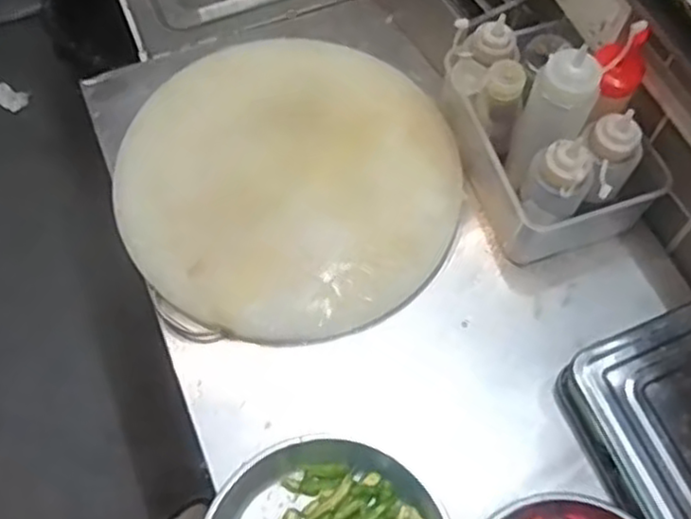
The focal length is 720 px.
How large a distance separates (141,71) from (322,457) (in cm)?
59.1

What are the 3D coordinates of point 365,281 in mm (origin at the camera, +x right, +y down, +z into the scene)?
(24, 26, 857)

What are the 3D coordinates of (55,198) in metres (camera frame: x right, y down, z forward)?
(-0.699, -0.147, 1.740)

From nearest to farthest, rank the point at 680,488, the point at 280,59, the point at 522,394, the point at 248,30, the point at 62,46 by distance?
1. the point at 680,488
2. the point at 522,394
3. the point at 280,59
4. the point at 248,30
5. the point at 62,46

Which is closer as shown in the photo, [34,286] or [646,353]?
[646,353]

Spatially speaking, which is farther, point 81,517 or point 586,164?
point 81,517

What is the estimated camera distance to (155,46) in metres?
1.043

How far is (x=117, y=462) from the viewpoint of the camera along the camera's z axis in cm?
155.9

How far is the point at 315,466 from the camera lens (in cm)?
75.6

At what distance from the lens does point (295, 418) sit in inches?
31.48

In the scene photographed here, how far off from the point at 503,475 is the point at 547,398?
0.334 ft

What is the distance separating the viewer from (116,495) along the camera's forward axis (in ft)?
4.968

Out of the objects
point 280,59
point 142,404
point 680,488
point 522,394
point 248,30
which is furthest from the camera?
point 142,404

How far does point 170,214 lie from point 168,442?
2.677 feet

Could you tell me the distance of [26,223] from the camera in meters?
1.735

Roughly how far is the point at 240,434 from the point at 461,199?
1.282 feet

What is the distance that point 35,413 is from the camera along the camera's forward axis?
162.5 centimetres

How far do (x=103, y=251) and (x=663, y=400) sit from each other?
1.349 m

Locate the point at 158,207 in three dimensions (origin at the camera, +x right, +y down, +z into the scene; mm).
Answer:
(-230, -63, 889)

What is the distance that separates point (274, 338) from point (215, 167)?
0.239 meters

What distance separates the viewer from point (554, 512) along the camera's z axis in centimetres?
74.1

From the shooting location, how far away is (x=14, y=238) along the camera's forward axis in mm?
1724

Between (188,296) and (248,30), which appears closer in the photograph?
(188,296)
